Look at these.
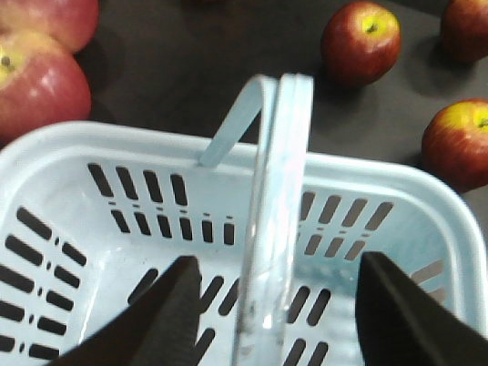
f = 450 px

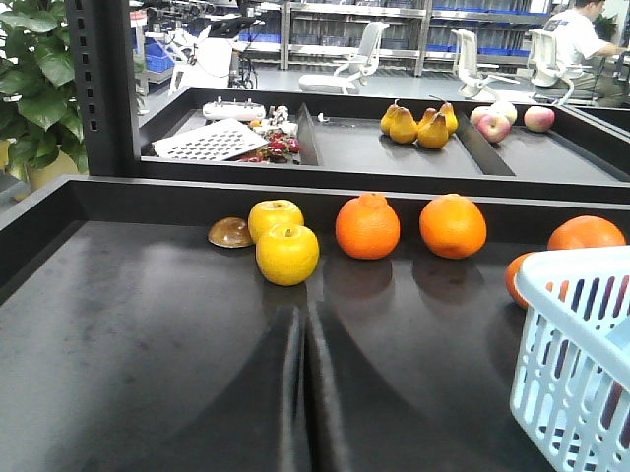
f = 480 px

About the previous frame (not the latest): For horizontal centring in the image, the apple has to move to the left.
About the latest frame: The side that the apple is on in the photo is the right.
